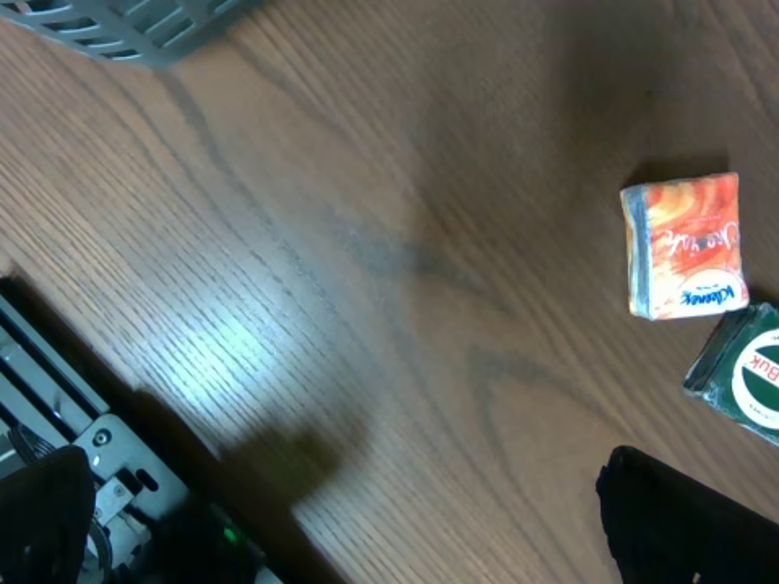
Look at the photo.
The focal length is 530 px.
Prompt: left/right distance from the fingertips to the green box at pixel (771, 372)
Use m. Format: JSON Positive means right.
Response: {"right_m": 0.233}

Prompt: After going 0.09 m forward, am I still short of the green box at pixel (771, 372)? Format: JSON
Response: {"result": true}

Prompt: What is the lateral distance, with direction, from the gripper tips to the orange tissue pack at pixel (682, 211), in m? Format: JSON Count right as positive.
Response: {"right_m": 0.177}

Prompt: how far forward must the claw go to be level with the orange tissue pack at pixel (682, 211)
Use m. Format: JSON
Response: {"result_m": 0.192}

